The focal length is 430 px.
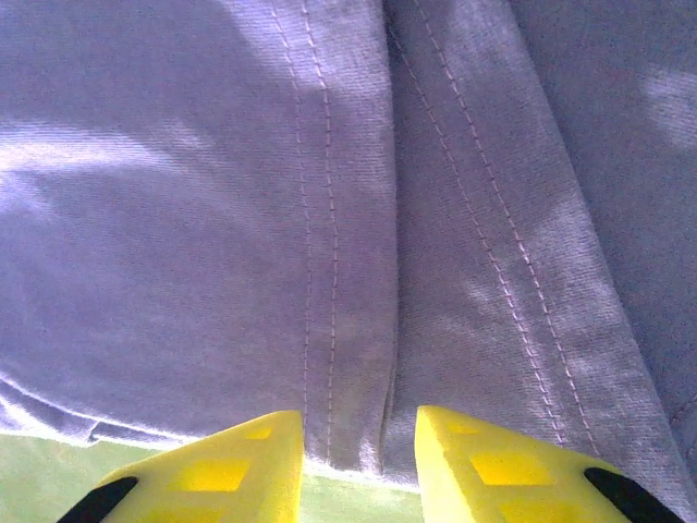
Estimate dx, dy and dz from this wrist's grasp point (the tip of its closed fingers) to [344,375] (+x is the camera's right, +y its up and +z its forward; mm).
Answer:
(-4, 6, 20)

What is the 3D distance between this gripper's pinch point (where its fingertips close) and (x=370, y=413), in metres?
0.023

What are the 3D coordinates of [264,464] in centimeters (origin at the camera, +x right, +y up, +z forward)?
(-1.4, -3.2, 6.7)

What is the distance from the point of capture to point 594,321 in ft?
0.308

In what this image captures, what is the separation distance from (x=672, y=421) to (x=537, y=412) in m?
0.029

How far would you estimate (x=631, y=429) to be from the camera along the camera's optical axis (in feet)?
0.334

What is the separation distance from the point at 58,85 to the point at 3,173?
2.9cm

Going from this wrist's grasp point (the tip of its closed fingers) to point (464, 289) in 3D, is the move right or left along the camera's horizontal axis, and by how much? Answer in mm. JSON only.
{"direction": "right", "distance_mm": 25}

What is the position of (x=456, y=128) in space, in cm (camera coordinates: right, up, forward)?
(2.2, 2.8, 8.9)

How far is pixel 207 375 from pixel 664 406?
11.4cm

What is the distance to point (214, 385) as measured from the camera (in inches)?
4.59

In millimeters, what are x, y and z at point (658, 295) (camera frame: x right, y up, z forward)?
(65, -7, 89)

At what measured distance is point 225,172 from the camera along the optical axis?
0.336 ft

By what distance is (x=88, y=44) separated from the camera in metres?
0.101

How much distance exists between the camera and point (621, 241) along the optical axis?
0.287ft

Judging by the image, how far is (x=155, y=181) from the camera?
0.345 ft

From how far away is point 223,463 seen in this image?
71 millimetres

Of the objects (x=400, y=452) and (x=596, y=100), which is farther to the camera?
(x=400, y=452)

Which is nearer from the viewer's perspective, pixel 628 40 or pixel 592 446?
pixel 628 40

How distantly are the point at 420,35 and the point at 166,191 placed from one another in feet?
0.231

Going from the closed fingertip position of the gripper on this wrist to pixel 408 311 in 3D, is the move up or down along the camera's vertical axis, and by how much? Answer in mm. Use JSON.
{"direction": "up", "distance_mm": 24}

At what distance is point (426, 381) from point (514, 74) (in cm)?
7.5

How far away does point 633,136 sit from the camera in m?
0.081

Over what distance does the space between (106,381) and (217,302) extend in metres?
0.040

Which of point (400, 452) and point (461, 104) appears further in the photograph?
point (400, 452)
